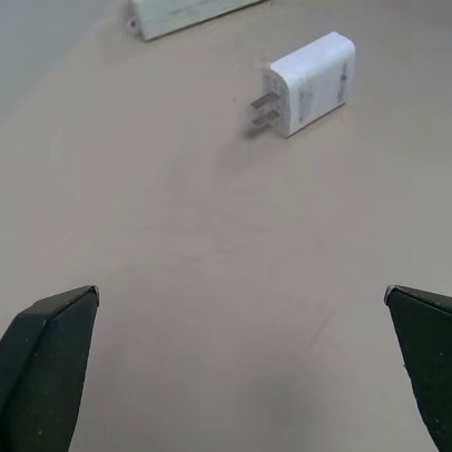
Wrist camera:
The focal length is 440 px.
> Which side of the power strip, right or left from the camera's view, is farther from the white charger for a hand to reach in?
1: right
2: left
2: left
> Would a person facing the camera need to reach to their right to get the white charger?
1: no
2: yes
1: no
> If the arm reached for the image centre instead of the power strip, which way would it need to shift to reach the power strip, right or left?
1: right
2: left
2: left
